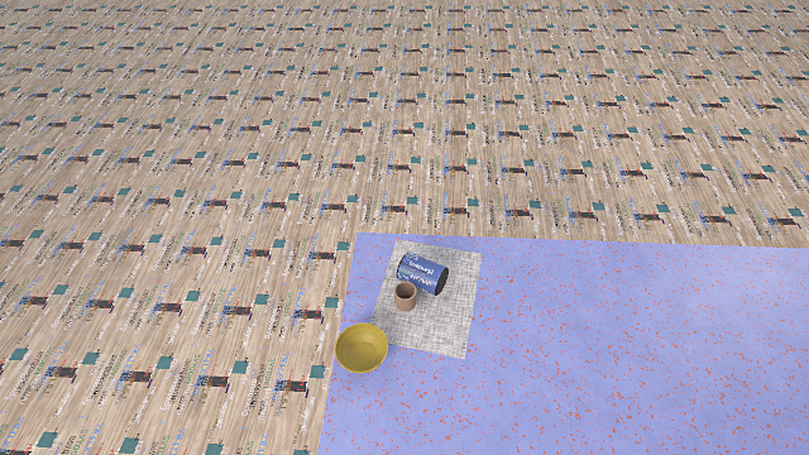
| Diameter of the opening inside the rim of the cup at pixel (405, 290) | 0.04 m |
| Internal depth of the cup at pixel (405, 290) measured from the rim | 0.05 m |
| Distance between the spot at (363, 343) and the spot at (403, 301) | 0.13 m |
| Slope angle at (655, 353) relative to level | 0° |
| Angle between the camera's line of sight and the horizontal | 50° |
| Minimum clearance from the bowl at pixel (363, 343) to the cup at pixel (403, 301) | 0.08 m |
